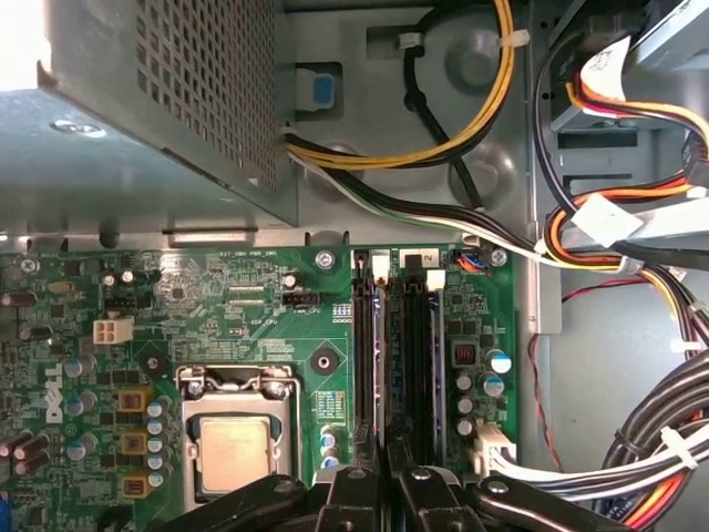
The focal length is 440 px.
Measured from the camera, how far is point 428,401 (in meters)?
0.165

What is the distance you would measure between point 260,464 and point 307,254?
9.0 centimetres

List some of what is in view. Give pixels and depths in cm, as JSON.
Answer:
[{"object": "grey power supply box", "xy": [166, 100], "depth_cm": 7.6}, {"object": "processor socket", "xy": [234, 454], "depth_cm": 18.3}]

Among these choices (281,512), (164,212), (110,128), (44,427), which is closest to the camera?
(110,128)

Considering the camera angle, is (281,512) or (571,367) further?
(571,367)

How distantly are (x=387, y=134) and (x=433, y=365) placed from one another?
0.103 m

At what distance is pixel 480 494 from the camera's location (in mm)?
96

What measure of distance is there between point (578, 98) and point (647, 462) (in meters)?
0.113

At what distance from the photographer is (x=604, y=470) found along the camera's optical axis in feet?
0.439

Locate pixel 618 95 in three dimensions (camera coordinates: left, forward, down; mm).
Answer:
(-76, 124, -50)

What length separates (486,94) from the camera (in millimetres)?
194

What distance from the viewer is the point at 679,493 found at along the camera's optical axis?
0.130 meters

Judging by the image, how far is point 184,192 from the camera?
109 millimetres

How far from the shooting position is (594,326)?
0.195 m

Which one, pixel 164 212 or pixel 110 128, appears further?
pixel 164 212

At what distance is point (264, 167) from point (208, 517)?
10.0cm

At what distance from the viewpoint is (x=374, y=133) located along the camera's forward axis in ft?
0.647

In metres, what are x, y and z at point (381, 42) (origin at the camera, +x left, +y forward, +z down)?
(-0.013, 0.197, -0.104)
